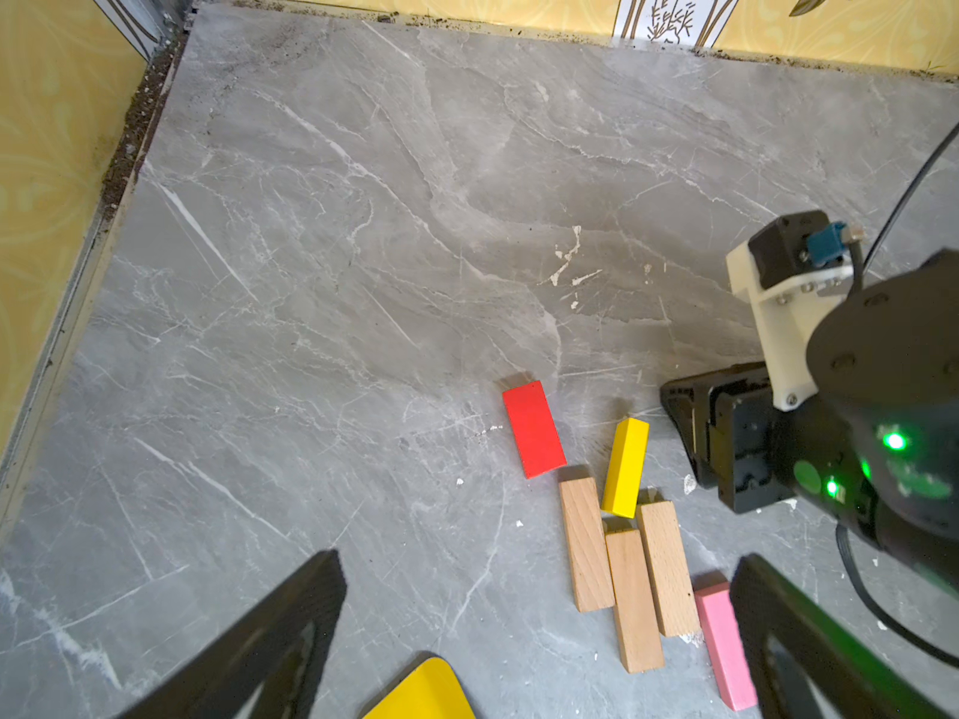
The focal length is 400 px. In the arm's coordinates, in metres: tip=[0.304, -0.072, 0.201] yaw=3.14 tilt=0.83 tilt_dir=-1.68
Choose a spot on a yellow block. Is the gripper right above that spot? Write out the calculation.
Yellow block: pixel (626, 465)
Spot straight below the gripper: (500, 529)
Error right in the picture ≈ 0.085 m
Error up in the picture ≈ 0.038 m
Picture right, in the arm's axes = (cos(yaw), sin(yaw)) = (cos(3.14), sin(3.14)) = (-1.000, 0.002)
Picture up, in the arm's axes = (-sin(yaw), cos(yaw)) = (-0.002, -1.000)
Move = error right × picture right + error up × picture up = 0.085 × (-1.000, 0.002) + 0.038 × (-0.002, -1.000) = (-0.085, -0.038) m
New position = tip + move = (0.304, -0.072) + (-0.085, -0.038) = (0.219, -0.110) m
Distance to move = √((-0.085)² + (-0.038)²) = 0.093 m
Lined up (within 0.02 m)? 0.093 ≥ 0.02, so no
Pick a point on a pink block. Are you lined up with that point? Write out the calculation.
Pink block: pixel (723, 648)
Spot straight below the gripper: (500, 529)
Error right in the picture ≈ 0.142 m
Error up in the picture ≈ -0.067 m
Picture right, in the arm's axes = (cos(yaw), sin(yaw)) = (cos(3.14), sin(3.14)) = (-1.000, 0.002)
Picture up, in the arm's axes = (-sin(yaw), cos(yaw)) = (-0.002, -1.000)
Move = error right × picture right + error up × picture up = 0.142 × (-1.000, 0.002) + (-0.067) × (-0.002, -1.000) = (-0.142, 0.067) m
New position = tip + move = (0.304, -0.072) + (-0.142, 0.067) = (0.162, -0.005) m
Distance to move = √((-0.142)² + 0.067²) = 0.157 m
Lined up (within 0.02 m)? 0.157 ≥ 0.02, so no
